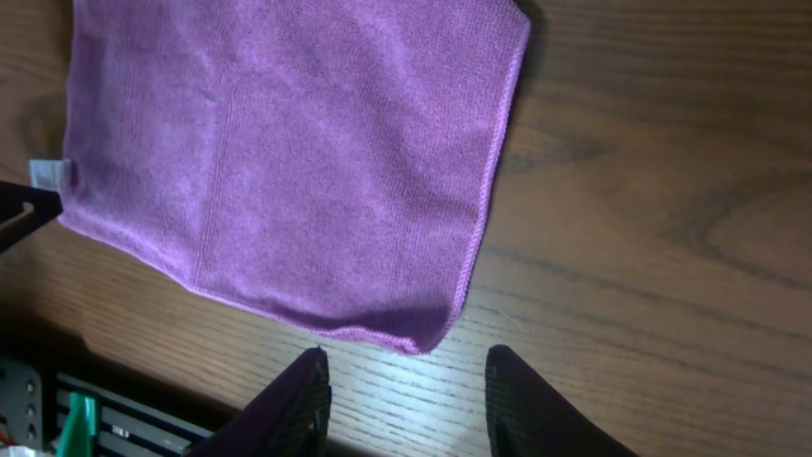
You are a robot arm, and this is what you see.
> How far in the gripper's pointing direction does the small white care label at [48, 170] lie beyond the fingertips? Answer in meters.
about 0.192 m
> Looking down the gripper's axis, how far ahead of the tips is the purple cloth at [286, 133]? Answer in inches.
about 6.7 in
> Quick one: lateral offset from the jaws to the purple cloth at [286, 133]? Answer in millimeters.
left 69 mm
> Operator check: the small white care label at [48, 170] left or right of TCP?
left
